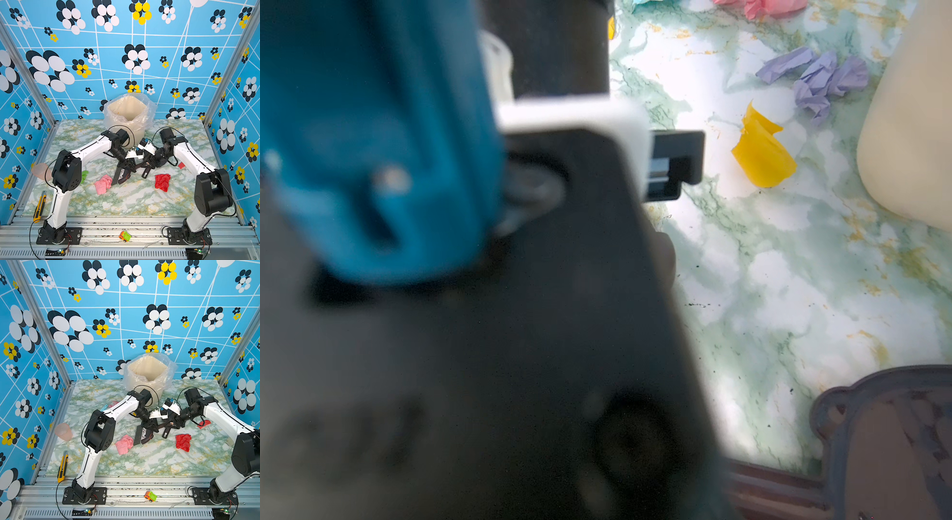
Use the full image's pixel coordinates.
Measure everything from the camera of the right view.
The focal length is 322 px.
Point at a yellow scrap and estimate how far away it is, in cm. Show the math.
Position in the image: (762, 150)
Endpoints: (743, 119), (783, 180)
Span in the image = sqrt((783 - 743)^2 + (180 - 119)^2) = 73 px
Physical span: about 5.2 cm
Distance from the camera = focal length * physical span / span in the image = 322 * 5.2 / 73 = 22.9 cm
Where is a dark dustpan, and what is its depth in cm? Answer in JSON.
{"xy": [920, 475], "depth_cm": 17.6}
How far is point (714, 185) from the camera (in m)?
0.269
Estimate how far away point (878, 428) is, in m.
0.187
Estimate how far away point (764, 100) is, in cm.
27.7
